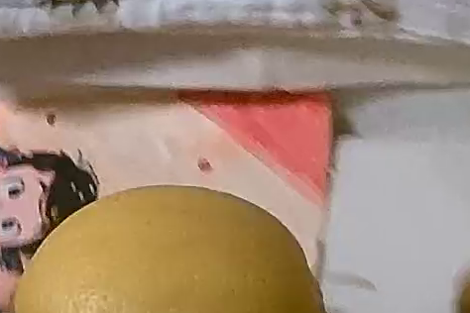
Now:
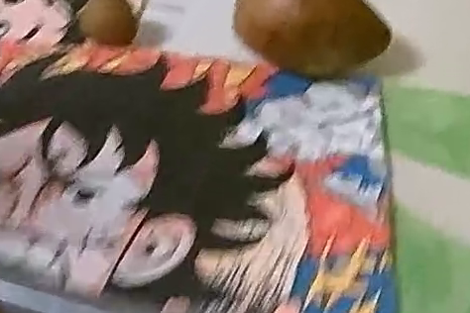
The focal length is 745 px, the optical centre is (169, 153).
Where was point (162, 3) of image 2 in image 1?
[342, 274]
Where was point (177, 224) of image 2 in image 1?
out of view
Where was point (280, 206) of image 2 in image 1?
out of view
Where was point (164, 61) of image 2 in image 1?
out of view
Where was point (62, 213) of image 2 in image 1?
out of view
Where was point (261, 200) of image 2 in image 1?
out of view
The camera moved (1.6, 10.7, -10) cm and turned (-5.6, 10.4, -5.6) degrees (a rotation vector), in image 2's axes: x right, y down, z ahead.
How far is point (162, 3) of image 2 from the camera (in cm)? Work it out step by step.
In image 1: (342, 274)
Lens distortion: too large to triangulate
Estimated depth ~ 40.8 cm
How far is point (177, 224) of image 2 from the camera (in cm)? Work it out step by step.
In image 1: out of view, so can't triangulate
Estimated depth ~ 28.4 cm
